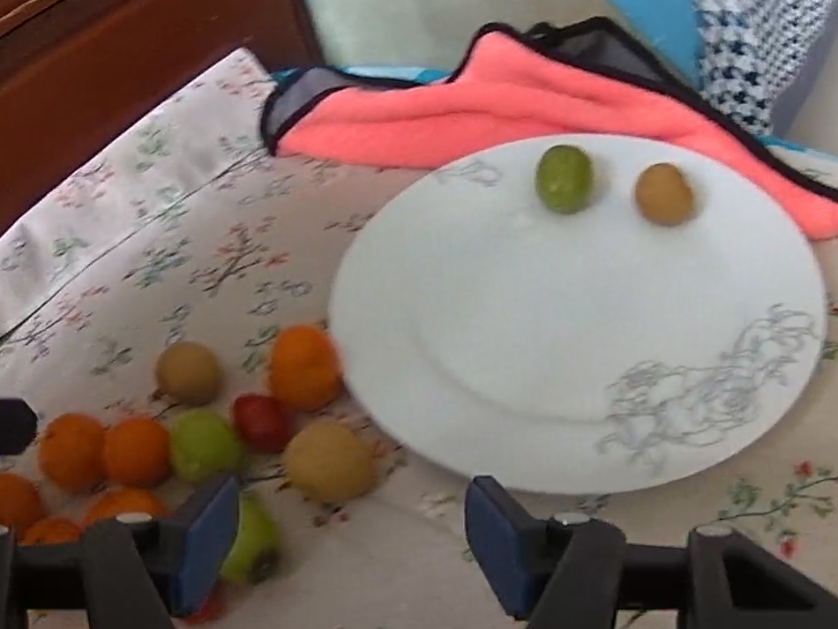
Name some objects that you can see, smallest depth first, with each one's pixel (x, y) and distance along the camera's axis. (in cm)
green fruit: [253, 557]; 19.7 cm
brown round fruit: [326, 461]; 21.5 cm
orange fruit: [52, 529]; 21.9 cm
orange fruit: [114, 503]; 22.0 cm
green fruit: [203, 445]; 23.1 cm
orange fruit: [305, 368]; 23.8 cm
orange fruit: [136, 449]; 23.8 cm
red fruit: [263, 423]; 24.1 cm
orange fruit: [71, 453]; 24.7 cm
brown round fruit: [663, 195]; 25.6 cm
white oval plate: [488, 330]; 25.7 cm
brown round fruit: [189, 373]; 26.5 cm
green fruit: [564, 178]; 27.8 cm

